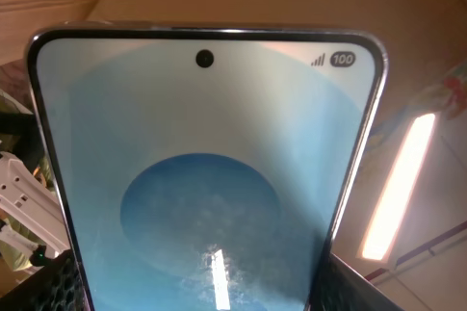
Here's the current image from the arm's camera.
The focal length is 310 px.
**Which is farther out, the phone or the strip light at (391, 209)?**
I think the strip light.

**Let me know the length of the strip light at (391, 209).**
Maybe 961 millimeters.

